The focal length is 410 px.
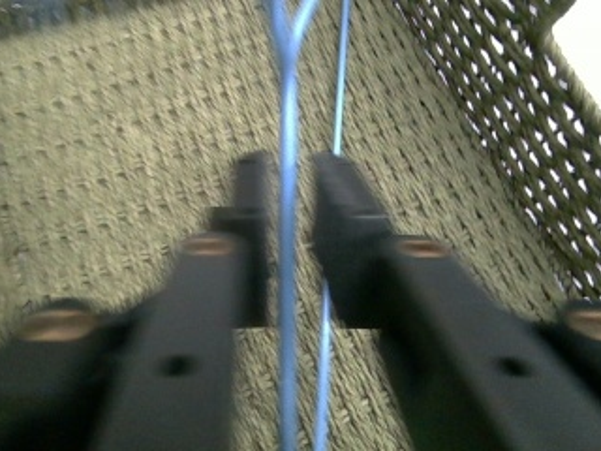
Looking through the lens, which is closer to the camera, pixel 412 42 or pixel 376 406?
pixel 376 406

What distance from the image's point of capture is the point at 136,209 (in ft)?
0.616

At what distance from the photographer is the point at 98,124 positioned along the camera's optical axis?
0.652 feet

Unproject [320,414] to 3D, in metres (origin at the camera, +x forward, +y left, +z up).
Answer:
(0.174, -0.008, -0.080)

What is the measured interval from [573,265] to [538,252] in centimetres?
1.6

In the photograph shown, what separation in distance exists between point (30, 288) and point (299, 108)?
16.1 cm

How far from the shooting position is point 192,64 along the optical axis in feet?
0.729

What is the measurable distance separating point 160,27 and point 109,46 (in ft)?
0.101

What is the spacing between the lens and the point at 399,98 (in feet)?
0.793

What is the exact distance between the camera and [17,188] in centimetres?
18.0

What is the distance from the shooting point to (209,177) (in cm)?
20.1

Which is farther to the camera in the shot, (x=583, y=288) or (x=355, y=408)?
(x=583, y=288)

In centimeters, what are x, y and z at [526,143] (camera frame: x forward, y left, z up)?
(21.1, -11.2, 4.1)

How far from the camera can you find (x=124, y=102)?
0.206 m

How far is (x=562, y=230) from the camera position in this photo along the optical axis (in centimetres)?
21.0

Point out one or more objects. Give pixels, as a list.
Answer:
- cord (288,226)

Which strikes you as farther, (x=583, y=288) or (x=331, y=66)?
(x=331, y=66)

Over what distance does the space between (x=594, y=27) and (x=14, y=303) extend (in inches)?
15.29
